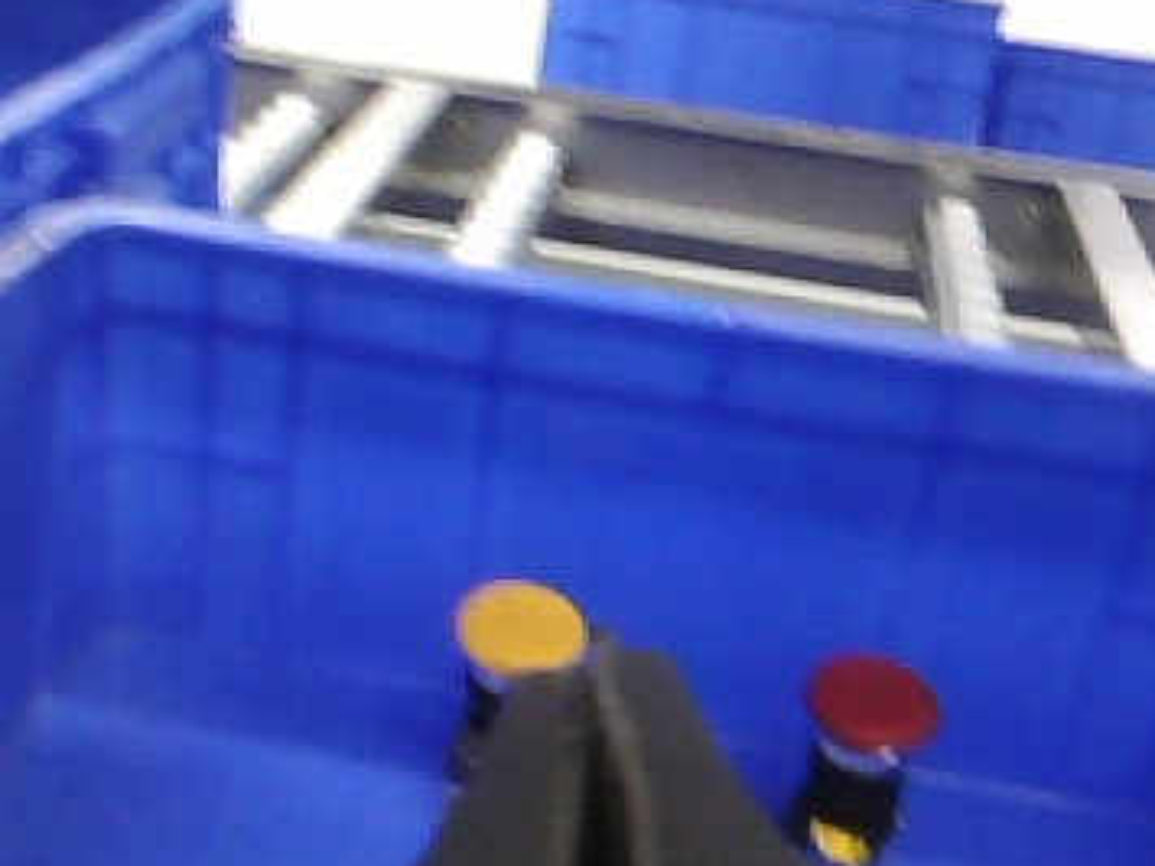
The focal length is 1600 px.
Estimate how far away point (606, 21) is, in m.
1.52
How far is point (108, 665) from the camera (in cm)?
54.6
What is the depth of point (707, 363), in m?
0.49
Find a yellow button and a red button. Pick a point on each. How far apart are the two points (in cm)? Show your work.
Yellow button: pixel (518, 626), depth ≈ 46.6 cm
Red button: pixel (867, 698), depth ≈ 45.9 cm
Offset in the image plane ≈ 10.2 cm
Depth offset = 46.6 - 45.9 = 0.7 cm
Distance = √(offset in the image plane² + depth offset²) = √(10.2² + 0.7²) = 10.2 cm
